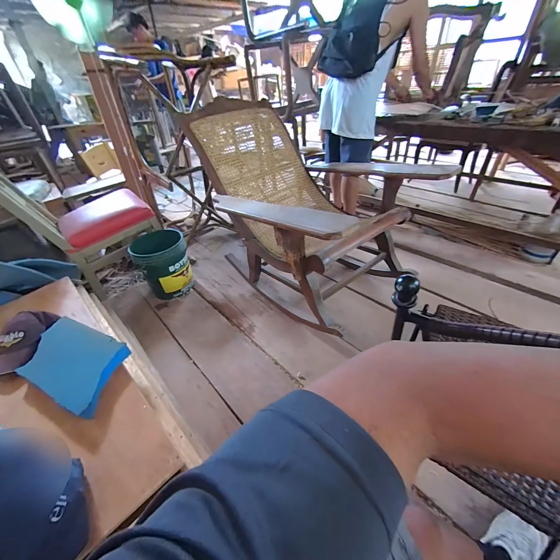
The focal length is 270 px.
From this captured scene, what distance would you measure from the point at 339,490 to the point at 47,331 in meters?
1.166

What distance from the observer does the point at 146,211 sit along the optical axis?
1532 mm

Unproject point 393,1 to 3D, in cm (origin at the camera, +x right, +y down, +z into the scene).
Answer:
(53.5, -130.8, 125.7)

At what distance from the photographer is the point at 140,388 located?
835 millimetres

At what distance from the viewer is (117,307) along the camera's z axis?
1.544 meters

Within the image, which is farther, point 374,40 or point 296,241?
point 374,40

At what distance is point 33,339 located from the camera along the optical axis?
0.906 m

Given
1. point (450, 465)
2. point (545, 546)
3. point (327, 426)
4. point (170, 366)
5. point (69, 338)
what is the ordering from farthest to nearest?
point (170, 366) → point (69, 338) → point (545, 546) → point (450, 465) → point (327, 426)

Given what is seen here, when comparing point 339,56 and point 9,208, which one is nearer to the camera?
point 9,208

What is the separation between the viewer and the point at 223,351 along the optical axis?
1.284m

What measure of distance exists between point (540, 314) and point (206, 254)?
6.326 feet

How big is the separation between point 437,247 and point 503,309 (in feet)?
2.217

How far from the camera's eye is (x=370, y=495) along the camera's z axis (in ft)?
0.377

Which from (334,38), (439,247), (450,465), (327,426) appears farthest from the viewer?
(439,247)

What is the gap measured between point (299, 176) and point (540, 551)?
1655 millimetres

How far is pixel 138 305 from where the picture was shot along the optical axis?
1.616 metres

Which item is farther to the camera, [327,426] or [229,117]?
[229,117]

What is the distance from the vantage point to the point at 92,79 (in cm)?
184.2

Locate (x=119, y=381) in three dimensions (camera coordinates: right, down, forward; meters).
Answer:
(-0.488, 0.309, 0.815)

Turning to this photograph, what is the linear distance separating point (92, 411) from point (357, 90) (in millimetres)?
1805

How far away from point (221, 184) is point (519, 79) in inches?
86.68

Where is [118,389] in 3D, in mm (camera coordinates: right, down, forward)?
(-478, 326, 794)

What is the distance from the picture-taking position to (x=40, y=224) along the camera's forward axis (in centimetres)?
134.9
